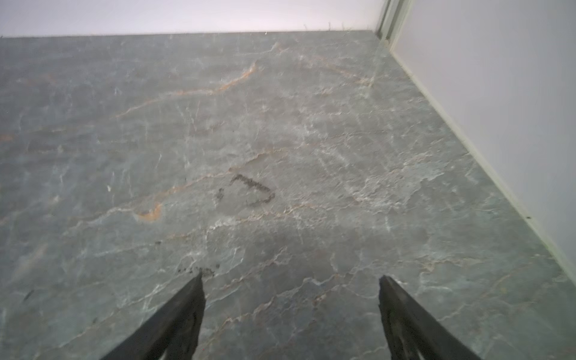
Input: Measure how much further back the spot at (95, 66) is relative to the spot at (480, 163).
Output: Roughly 6.4 centimeters.
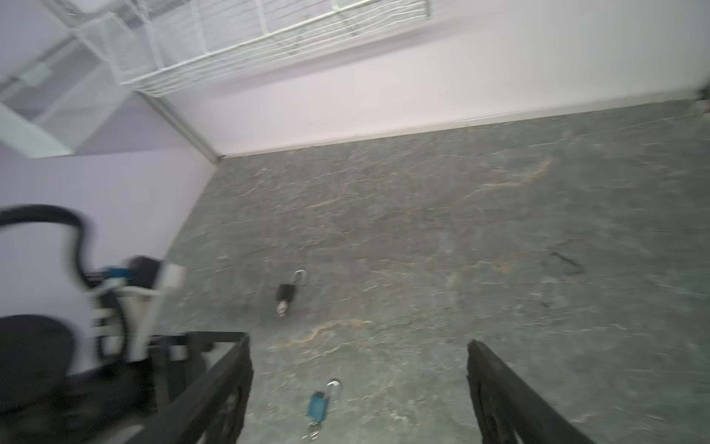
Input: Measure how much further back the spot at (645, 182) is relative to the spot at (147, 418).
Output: Roughly 15.3 centimeters.
